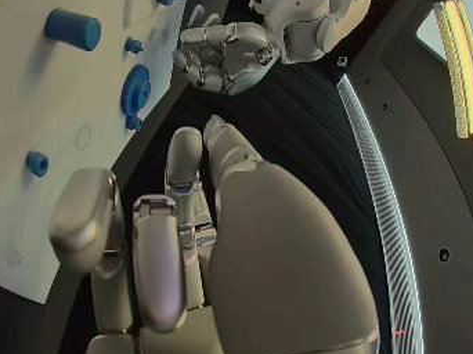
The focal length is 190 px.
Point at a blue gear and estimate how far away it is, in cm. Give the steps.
Position in the image: (136, 90)
Edges: (127, 127), (142, 65)
Span in pixels = √((142 - 127)² + (127 - 65)²) = 64 px
Real span ≈ 7.8 cm
Depth = focal length × real span / span in pixels = 190 × 7.8 / 64 = 23.2 cm
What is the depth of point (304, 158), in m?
1.09
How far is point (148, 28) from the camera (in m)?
0.20
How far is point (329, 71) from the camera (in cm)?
212.0
